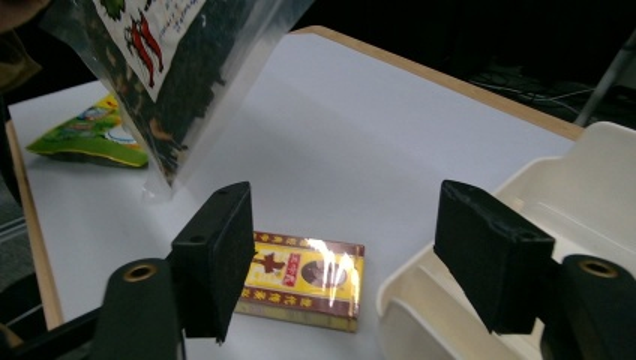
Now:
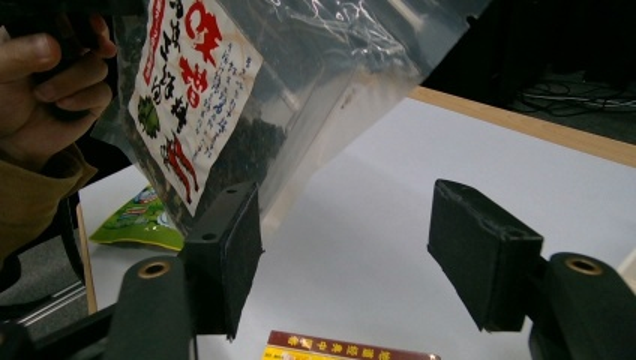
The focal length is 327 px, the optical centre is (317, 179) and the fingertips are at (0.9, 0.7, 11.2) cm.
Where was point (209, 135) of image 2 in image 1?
[179, 8]
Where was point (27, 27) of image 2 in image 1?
out of view
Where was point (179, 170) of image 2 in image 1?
[143, 52]
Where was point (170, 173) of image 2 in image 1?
[133, 57]
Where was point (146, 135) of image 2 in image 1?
[108, 19]
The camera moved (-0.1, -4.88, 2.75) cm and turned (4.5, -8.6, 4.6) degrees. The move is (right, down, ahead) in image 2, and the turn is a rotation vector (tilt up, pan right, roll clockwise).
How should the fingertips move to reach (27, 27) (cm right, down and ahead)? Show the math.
In image 1: out of view, so can't triangulate
Depth ≈ 20.6 cm
Right of the camera ≈ -18.4 cm
Down from the camera ≈ -9.7 cm
From the fingertips = (right, down, depth) − fingertips = (-18.4, -9.7, 20.6) − (0.9, 0.7, 11.2) = (-19.3, -10.4, 9.4) cm
Between the fingers? no
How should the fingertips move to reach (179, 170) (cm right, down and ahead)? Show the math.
In image 1: (143, 52)
Lens distortion: small
Without the rotation = (143, 52) rotated by (-4.5, 8.6, -4.6) degrees = (197, 99)
Disparity in y = 99 − 170 = -71 px
Pixels from centre = 99 − 179 = -80 px
Depth = (focal length × move down − pixels from centre × move ahead) ÷ disparity = (327 × (-4.88) − (-80) × 2.75) ÷ (-71) = (-1595.76 − (-220)) ÷ (-71) = -1375.76 ÷ (-71) = 19.4 cm
Right of the camera = (x − centre x) × depth ÷ focal length = (179 − 317) × 19.4 ÷ 327 = -8.2 cm
Down from the camera = (y − centre y) × depth ÷ focal length = (170 − 179) × 19.4 ÷ 327 = -0.5 cm
From the fingertips = (right, down, depth) − fingertips = (-8.2, -0.5, 19.4) − (0.9, 0.7, 11.2) = (-9.1, -1.2, 8.2) cm
Between the fingers? no
